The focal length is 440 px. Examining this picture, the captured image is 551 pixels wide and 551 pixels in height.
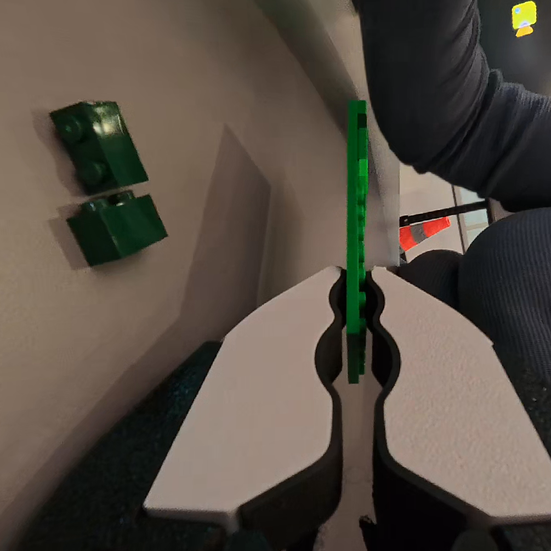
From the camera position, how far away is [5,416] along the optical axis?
0.074 metres

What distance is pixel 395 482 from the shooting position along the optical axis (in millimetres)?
66

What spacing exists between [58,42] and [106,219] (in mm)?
39

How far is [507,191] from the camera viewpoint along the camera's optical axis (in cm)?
38.0

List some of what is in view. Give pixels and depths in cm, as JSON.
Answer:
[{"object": "bright green plate assembly", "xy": [356, 210], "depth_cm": 13.0}]

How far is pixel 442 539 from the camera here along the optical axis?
6.3cm

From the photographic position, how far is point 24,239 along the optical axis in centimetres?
8.4

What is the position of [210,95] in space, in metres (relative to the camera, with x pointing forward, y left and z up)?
(0.156, 0.018, 0.058)

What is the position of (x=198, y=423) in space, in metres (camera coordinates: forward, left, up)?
(0.079, 0.012, -0.026)

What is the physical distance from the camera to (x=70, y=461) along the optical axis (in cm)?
8.2

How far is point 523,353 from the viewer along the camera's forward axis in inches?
10.46

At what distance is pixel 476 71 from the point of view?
0.307 m
